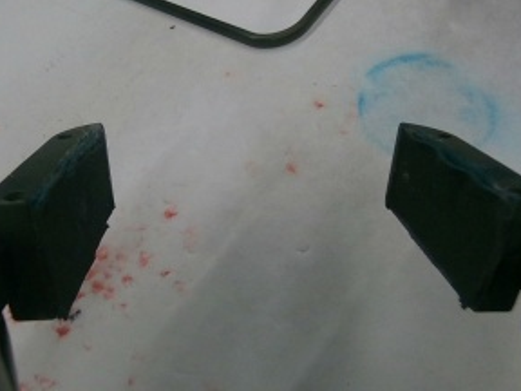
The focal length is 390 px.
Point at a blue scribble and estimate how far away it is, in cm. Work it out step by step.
Location: (416, 91)
Edge pixels: (359, 105), (489, 95)
Size in the image = √((489 − 359)² + (105 − 95)²) = 130 px
Actual size ≈ 4.4 cm
Distance from the camera = focal length × actual size / size in the image = 390 × 4.4 / 130 = 13.2 cm
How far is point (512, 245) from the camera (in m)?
0.071
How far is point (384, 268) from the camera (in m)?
0.116
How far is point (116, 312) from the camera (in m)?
0.125
